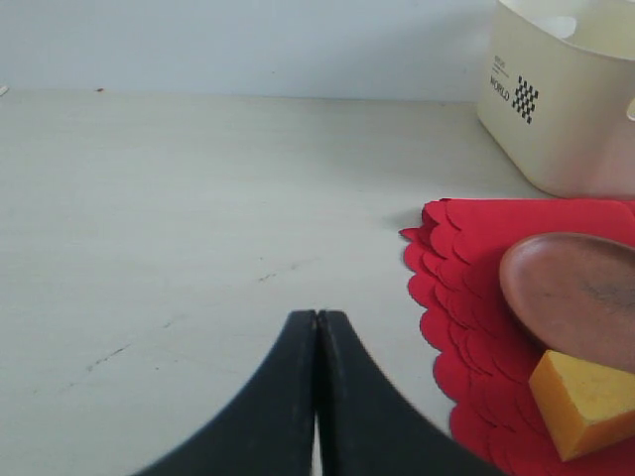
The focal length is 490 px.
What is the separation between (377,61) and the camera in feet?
2.135

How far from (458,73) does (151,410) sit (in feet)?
1.843

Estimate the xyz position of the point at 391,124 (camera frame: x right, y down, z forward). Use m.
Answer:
(0.096, -0.116, 0.619)

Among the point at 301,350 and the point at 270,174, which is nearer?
the point at 301,350

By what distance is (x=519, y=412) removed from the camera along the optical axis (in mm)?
285

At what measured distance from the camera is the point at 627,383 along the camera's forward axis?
259 mm

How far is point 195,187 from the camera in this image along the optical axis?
1.561 feet

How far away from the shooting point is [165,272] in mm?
379

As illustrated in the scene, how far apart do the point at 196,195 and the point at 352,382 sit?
40.3cm

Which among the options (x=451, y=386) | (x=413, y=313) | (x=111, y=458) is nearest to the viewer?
(x=111, y=458)

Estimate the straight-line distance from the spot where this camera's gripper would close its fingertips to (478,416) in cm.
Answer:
20.5

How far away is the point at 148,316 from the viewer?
0.342 meters

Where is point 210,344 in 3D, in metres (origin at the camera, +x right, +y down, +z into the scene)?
(-0.069, 0.085, 0.324)

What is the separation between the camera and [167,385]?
0.978 ft

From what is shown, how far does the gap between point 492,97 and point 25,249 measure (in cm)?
50.2

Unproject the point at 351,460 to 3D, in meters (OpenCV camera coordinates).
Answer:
(0.004, 0.030, 0.061)

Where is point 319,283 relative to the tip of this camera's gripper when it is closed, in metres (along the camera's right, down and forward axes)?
(0.002, 0.020, 0.254)

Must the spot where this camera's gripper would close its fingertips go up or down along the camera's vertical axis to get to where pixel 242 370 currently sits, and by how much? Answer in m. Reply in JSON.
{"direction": "down", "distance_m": 0.065}

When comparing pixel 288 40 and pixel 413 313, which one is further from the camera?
pixel 288 40

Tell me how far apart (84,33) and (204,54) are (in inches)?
6.00

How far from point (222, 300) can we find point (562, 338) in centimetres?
23.3

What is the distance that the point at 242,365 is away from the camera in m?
0.310

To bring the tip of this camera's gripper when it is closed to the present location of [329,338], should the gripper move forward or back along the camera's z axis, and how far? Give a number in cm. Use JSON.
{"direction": "back", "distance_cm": 2.0}

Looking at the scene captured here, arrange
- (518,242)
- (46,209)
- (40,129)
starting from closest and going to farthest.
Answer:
(518,242), (46,209), (40,129)

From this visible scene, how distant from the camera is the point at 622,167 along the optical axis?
0.461 meters

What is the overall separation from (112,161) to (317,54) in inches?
11.60

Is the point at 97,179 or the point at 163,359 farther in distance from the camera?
the point at 97,179
